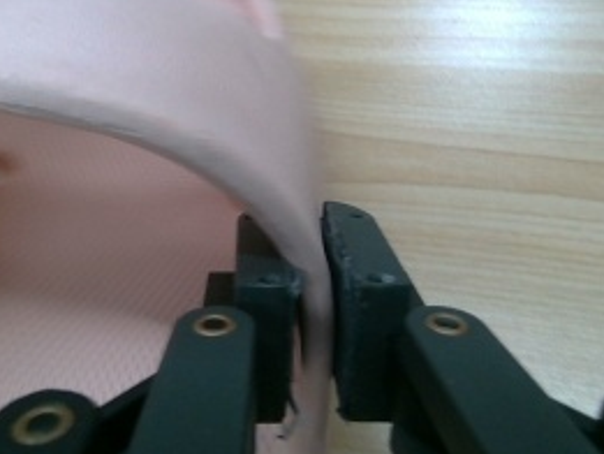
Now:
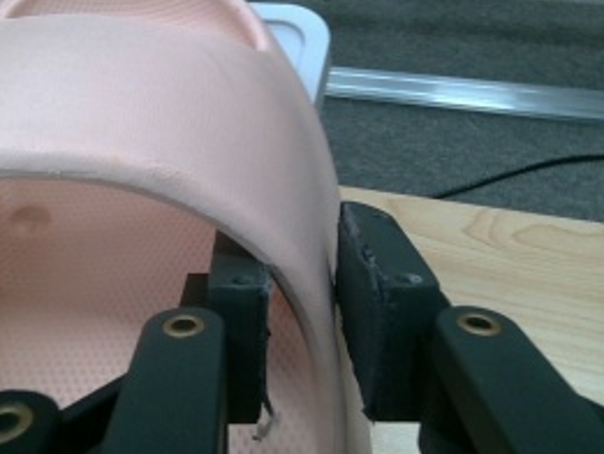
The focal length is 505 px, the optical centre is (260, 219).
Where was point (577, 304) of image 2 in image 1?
out of view
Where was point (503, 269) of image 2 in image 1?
out of view
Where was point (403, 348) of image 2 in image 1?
on the gripper
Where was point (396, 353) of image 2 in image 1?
on the gripper
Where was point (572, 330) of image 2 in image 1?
out of view
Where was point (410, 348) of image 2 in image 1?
on the gripper
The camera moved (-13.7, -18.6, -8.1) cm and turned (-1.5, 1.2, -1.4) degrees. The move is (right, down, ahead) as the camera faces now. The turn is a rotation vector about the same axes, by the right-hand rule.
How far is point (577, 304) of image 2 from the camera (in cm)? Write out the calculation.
In image 1: out of view, so can't triangulate
Depth by eye ~ 29.5 cm
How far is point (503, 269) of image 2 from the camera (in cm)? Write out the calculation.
In image 1: out of view, so can't triangulate
Depth by eye ~ 31.2 cm
